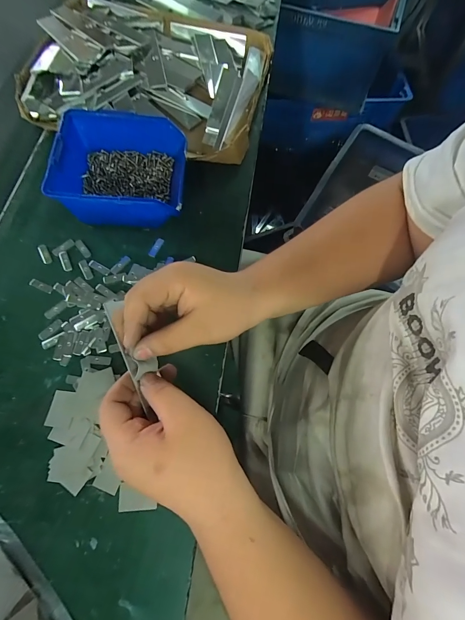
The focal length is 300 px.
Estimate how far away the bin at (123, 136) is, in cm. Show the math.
Edge pixels: (44, 174), (185, 173)
Real size: about 15.8 cm
Size in the image = sqrt((185 - 44)^2 + (174 - 173)^2) = 141 px
Distance = focal length * real size / size in the image = 300 * 15.8 / 141 = 33.6 cm
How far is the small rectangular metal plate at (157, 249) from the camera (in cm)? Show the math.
Edge pixels: (162, 239), (150, 257)
Real size: about 2.5 cm
Size in the image = sqrt((162 - 150)^2 + (257 - 239)^2) = 22 px
Distance = focal length * real size / size in the image = 300 * 2.5 / 22 = 34.1 cm
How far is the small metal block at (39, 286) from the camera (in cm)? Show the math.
Edge pixels: (29, 281), (52, 291)
Real size: about 2.6 cm
Size in the image = sqrt((52 - 29)^2 + (291 - 281)^2) = 25 px
Distance = focal length * real size / size in the image = 300 * 2.6 / 25 = 31.2 cm
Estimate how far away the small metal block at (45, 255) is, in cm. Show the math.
Edge pixels: (40, 244), (49, 264)
Real size: about 2.4 cm
Size in the image = sqrt((49 - 40)^2 + (264 - 244)^2) = 22 px
Distance = focal length * real size / size in the image = 300 * 2.4 / 22 = 32.7 cm
